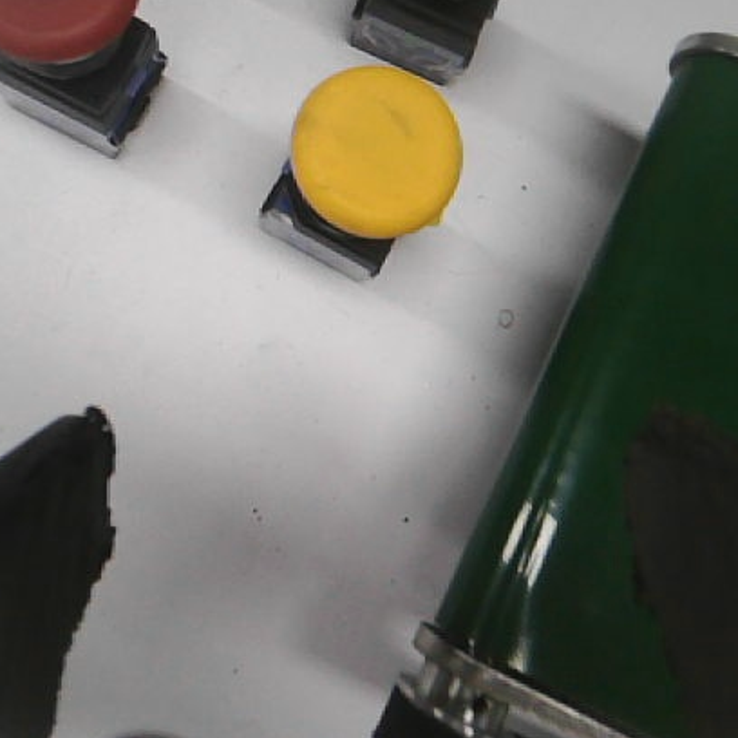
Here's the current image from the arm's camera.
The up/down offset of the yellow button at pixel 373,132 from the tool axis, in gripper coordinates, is 0.03 m up.
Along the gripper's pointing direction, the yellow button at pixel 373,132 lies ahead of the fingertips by 0.10 m.
